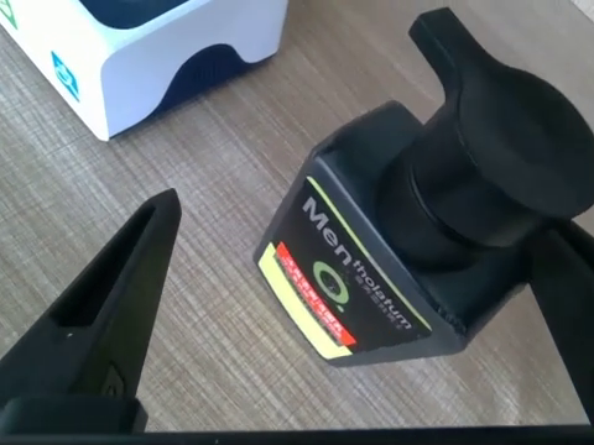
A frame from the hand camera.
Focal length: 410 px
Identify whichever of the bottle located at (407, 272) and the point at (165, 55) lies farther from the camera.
The point at (165, 55)
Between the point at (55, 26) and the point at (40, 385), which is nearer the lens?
The point at (40, 385)
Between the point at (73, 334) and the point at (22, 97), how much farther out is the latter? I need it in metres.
0.116m
